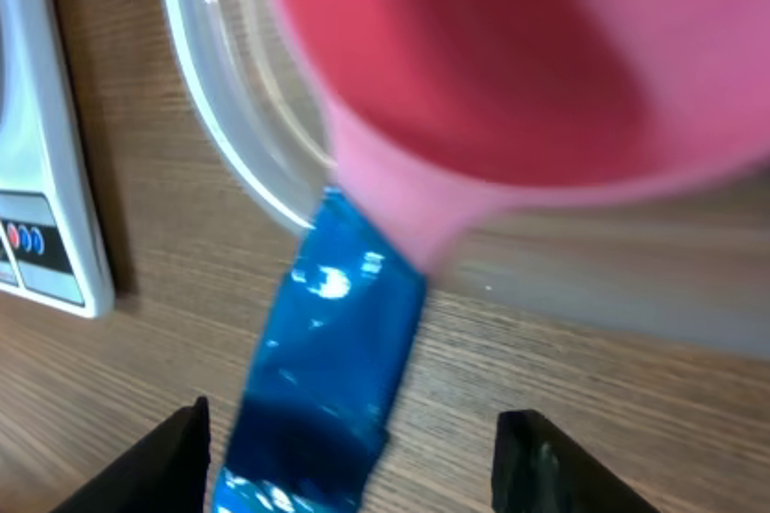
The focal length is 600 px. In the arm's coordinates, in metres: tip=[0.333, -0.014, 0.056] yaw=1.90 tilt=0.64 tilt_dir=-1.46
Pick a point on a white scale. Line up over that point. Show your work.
White scale: pixel (4, 157)
Going straight down, the gripper lands at: (528, 291)
Offset right in the picture ≈ -0.239 m
Offset up in the picture ≈ 0.009 m
Picture right, in the arm's axes = (cos(yaw), sin(yaw)) = (cos(1.90), sin(1.90)) = (-0.323, 0.946)
Picture up, in the arm's axes = (-sin(yaw), cos(yaw)) = (-0.946, -0.323)
Move = offset right × picture right + offset up × picture up = -0.239 × (-0.323, 0.946) + 0.009 × (-0.946, -0.323) = (0.069, -0.229) m
Target = tip + move = (0.333, -0.014) + (0.069, -0.229) = (0.402, -0.243) m
Length of the move = √(0.069² + (-0.229)²) = 0.239 m
Lined up to begin with (within 0.02 m)? 0.239 ≥ 0.02, so no
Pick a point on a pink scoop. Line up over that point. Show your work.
Pink scoop: pixel (582, 45)
Going straight down, the gripper lands at: (528, 291)
Offset right in the picture ≈ 0.010 m
Offset up in the picture ≈ 0.059 m
Picture right, in the arm's axes = (cos(yaw), sin(yaw)) = (cos(1.90), sin(1.90)) = (-0.323, 0.946)
Picture up, in the arm's axes = (-sin(yaw), cos(yaw)) = (-0.946, -0.323)
Move = offset right × picture right + offset up × picture up = 0.010 × (-0.323, 0.946) + 0.059 × (-0.946, -0.323) = (-0.059, -0.010) m
Target = tip + move = (0.333, -0.014) + (-0.059, -0.010) = (0.274, -0.024) m
Length of the move = √((-0.059)² + (-0.010)²) = 0.060 m
Lined up to begin with (within 0.02 m)? 0.060 ≥ 0.02, so no
